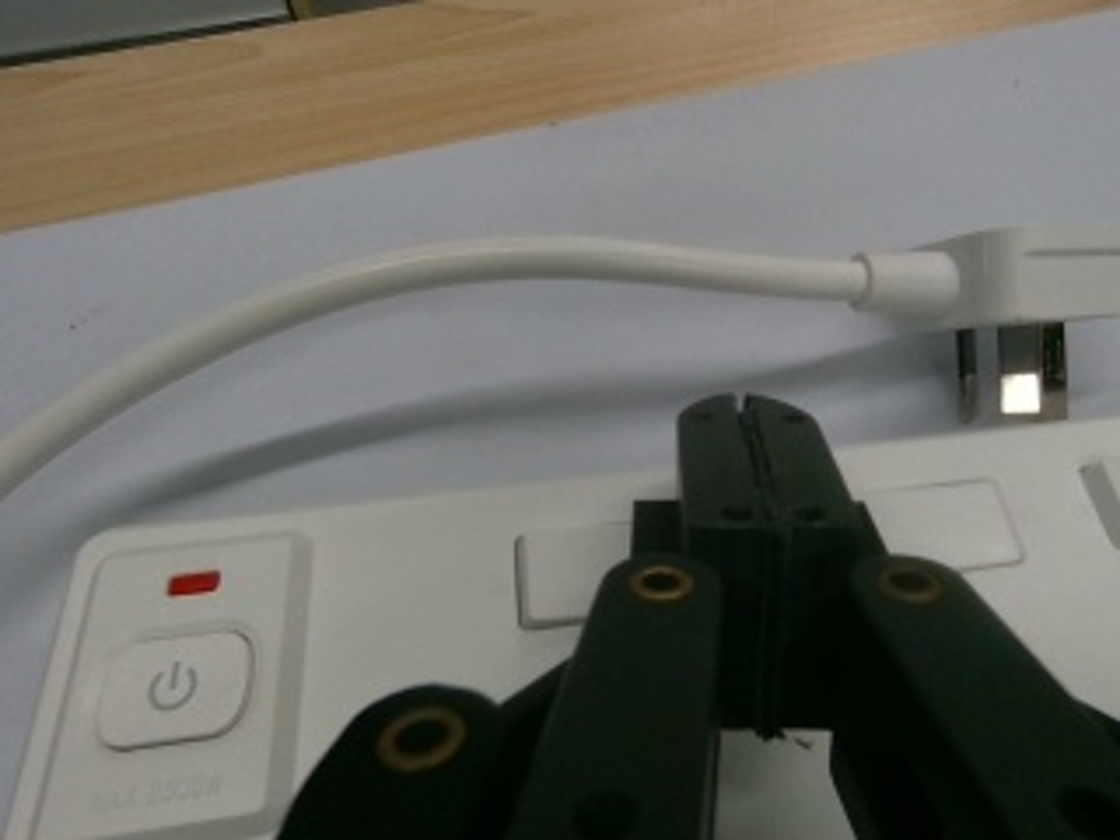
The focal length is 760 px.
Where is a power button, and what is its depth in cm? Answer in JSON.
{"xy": [173, 691], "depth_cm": 9.6}
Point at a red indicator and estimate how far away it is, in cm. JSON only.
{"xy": [201, 582], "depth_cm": 10.3}
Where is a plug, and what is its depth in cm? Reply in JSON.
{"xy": [1020, 281], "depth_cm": 12.6}
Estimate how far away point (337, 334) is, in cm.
15.8
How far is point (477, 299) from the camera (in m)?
0.164
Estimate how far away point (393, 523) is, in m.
0.111
